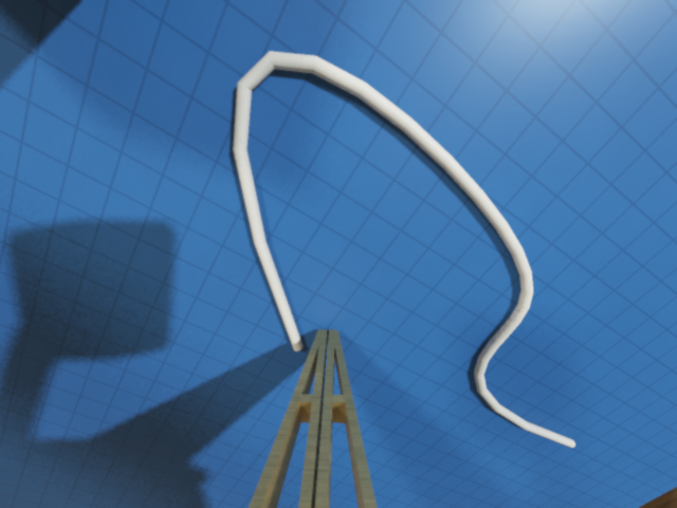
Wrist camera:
How far sideways must you move the gripper to be aligned with the spot at x=560, y=380?

Should be 3.8 inches right.

Under 7 inches from my fingertips to the spot at x=637, y=97?

Yes.

To point the jaws dead-on at the spot at x=483, y=156, how much should they move horizontally and vertically in the tool frame?

You'd go 1.8 inches right and 2.4 inches up.

